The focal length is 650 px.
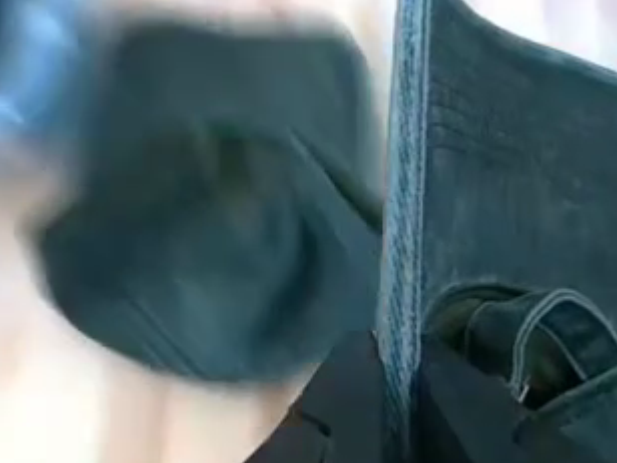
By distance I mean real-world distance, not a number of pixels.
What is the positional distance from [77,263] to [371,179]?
0.163 metres

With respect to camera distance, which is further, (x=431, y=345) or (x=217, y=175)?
(x=217, y=175)

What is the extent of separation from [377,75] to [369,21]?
38 mm

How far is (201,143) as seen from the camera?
377 mm

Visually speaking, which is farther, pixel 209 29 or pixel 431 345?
pixel 209 29

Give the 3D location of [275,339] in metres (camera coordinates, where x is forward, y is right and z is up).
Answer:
(0.360, -0.018, -0.060)

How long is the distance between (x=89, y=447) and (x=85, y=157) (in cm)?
15.7

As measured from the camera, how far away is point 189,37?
1.321 ft

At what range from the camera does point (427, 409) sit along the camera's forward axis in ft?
0.268

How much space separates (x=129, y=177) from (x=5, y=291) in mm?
96

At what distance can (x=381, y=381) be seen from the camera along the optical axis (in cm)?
8.4

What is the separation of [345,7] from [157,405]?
276 millimetres

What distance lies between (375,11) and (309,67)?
7.8 cm

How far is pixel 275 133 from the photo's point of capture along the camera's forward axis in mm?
382

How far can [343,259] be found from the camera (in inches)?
14.65

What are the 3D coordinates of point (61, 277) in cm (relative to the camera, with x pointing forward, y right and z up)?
(33.6, -12.6, -2.4)

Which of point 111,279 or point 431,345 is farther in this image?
point 111,279

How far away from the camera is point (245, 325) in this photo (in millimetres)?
357

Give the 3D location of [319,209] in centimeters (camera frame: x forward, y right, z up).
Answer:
(37.7, 0.7, 1.3)

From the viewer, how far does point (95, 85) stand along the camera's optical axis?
1.209 ft

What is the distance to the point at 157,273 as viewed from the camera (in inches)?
14.16
